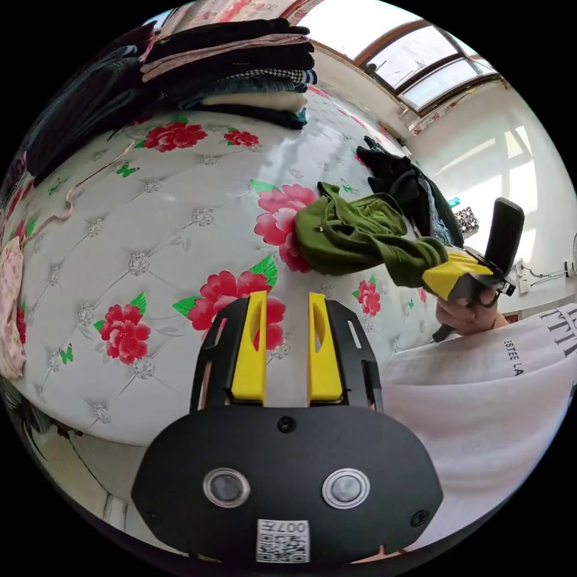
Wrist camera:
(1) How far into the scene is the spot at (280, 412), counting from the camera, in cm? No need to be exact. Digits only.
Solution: 5
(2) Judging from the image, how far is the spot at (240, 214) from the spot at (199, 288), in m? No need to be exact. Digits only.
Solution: 0.16
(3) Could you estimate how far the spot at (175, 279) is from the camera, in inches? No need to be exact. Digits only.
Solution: 9
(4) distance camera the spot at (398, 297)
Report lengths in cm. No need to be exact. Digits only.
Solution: 46
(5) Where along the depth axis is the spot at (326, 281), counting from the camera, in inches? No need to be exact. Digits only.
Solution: 14
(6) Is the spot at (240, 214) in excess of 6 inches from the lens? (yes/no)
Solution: yes
